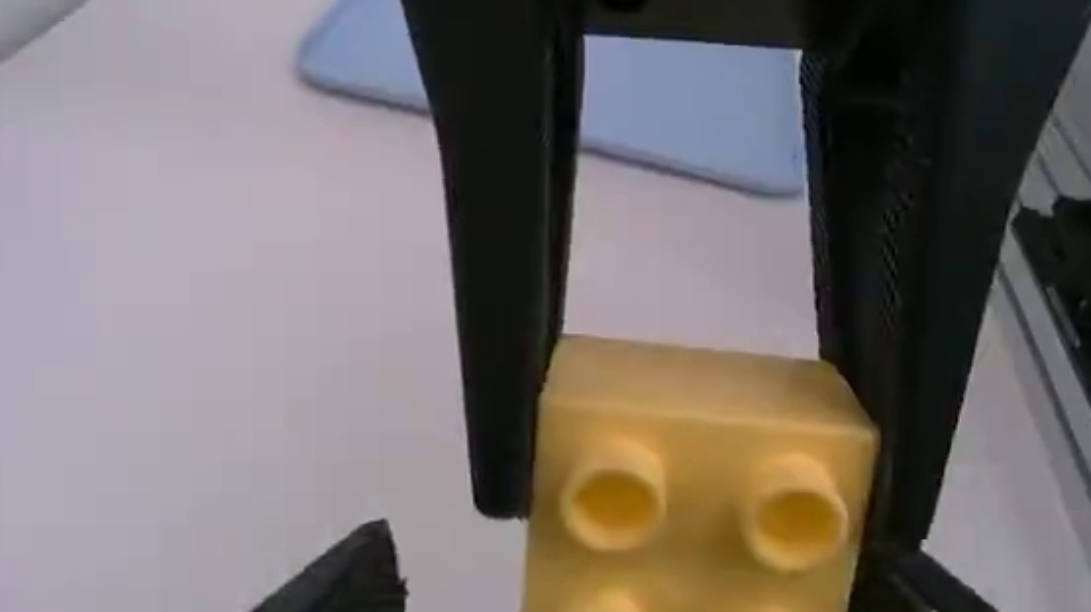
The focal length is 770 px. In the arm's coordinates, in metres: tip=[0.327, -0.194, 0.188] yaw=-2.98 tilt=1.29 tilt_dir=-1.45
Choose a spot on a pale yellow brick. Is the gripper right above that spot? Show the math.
Pale yellow brick: pixel (701, 569)
Going straight down, the gripper lands at: (619, 557)
Offset right in the image ≈ 0.005 m
Offset up in the image ≈ -0.012 m
Image right, in the arm's axes = (cos(yaw), sin(yaw)) = (cos(-2.98), sin(-2.98)) = (-0.987, -0.161)
Image up, in the arm's axes = (-sin(yaw), cos(yaw)) = (0.161, -0.987)
Move = offset right · image right + offset up · image up = 0.005 · (-0.987, -0.161) + (-0.012) · (0.161, -0.987) = (-0.007, 0.011) m
Target = tip + move = (0.327, -0.194) + (-0.007, 0.011) = (0.320, -0.183) m
Length of the move = √((-0.007)² + 0.011²) = 0.013 m
Lined up (within 0.02 m)? 0.013 < 0.02, so yes
